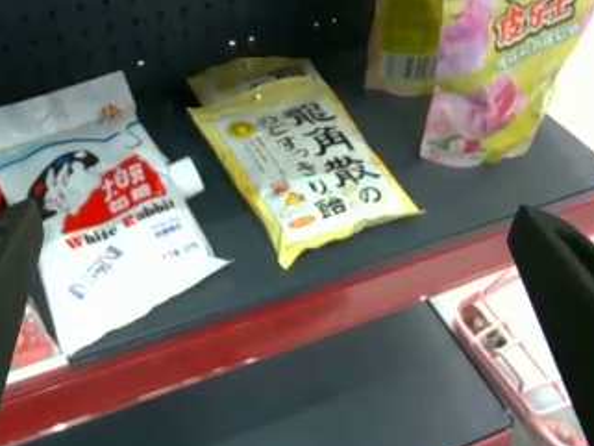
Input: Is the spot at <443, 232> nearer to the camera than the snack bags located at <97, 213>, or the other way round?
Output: snack bags located at <97, 213>
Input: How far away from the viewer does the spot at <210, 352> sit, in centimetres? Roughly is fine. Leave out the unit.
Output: 45
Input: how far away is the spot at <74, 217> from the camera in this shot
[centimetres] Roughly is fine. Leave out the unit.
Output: 44
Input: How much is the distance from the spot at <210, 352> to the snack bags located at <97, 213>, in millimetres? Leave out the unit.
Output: 134
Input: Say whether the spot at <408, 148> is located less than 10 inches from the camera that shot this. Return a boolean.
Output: false
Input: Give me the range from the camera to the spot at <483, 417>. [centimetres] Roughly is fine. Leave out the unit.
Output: 82
